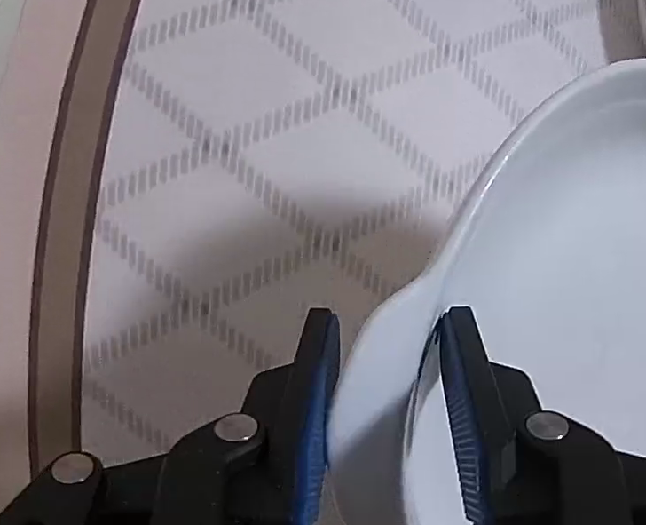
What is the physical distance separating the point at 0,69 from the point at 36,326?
0.11 meters

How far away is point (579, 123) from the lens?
130 mm

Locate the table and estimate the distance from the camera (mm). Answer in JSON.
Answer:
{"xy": [295, 74], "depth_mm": 236}

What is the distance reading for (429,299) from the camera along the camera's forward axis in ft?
0.36

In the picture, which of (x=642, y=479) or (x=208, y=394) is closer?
(x=642, y=479)

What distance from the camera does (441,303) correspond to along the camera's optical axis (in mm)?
125

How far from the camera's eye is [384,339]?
0.356 ft

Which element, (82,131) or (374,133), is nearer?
(82,131)

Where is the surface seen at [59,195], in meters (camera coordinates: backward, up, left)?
(-0.213, 0.025, 0.114)

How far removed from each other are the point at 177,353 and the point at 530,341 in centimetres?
14.8

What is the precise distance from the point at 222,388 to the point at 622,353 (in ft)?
0.53

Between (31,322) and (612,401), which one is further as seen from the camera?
(31,322)

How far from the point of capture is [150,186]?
223 millimetres

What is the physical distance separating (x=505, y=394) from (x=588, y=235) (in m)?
0.08

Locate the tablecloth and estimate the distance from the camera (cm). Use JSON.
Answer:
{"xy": [348, 74], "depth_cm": 24.2}

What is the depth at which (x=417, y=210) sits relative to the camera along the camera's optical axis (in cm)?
25.3

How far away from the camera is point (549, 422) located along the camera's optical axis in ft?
0.26

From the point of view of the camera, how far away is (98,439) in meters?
0.22

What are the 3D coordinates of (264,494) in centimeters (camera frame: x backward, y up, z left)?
(-7.4, -3.4, 0.9)
